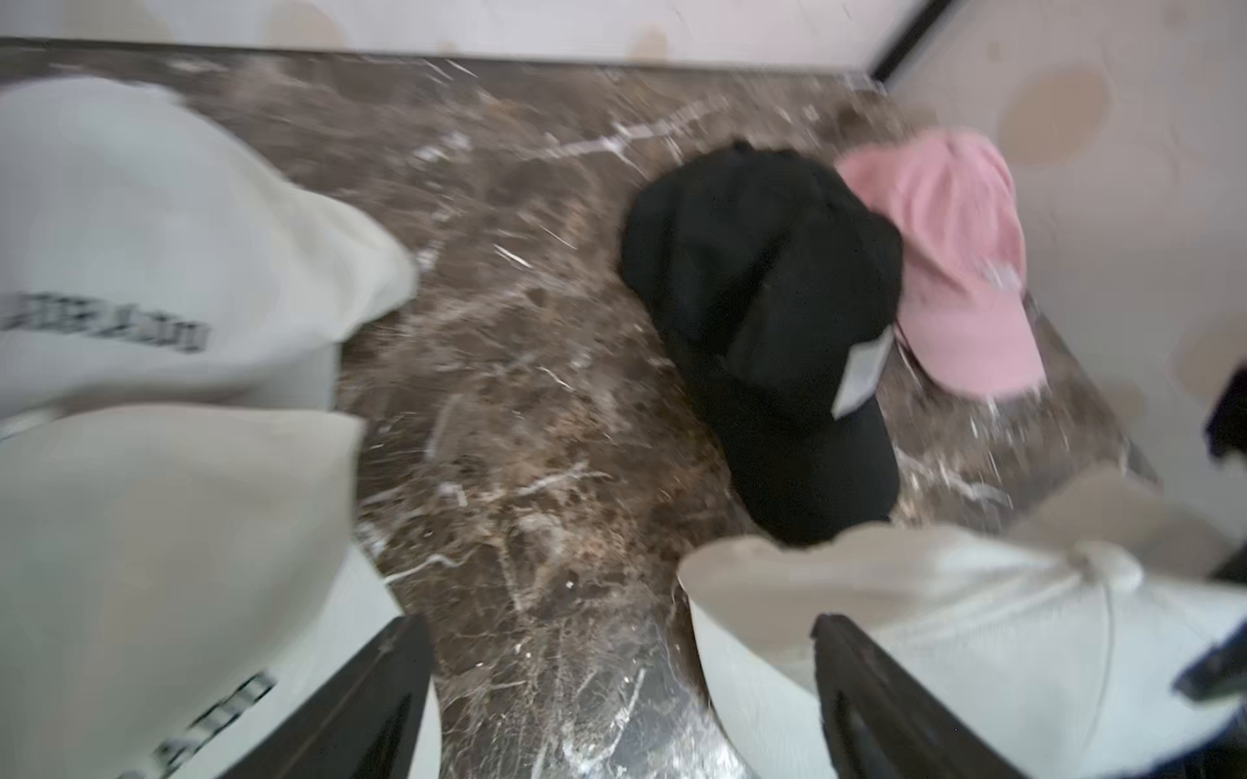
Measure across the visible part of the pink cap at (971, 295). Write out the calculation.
Actual size ≈ 24.0 cm
Edge pixels: (912, 141), (1010, 394)
Apparent size = √((1010 − 912)² + (394 − 141)²) = 271 px
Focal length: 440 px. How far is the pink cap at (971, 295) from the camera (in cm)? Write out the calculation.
Depth = focal length × actual size ÷ apparent size = 440 × 24.0 ÷ 271 = 39.0 cm
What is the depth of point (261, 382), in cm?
23.0
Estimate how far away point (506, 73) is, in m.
0.395
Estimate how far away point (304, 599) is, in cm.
16.8
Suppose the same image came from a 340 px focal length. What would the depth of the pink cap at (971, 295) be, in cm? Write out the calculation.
Depth = focal length × actual size ÷ apparent size = 340 × 24.0 ÷ 271 = 30.1 cm
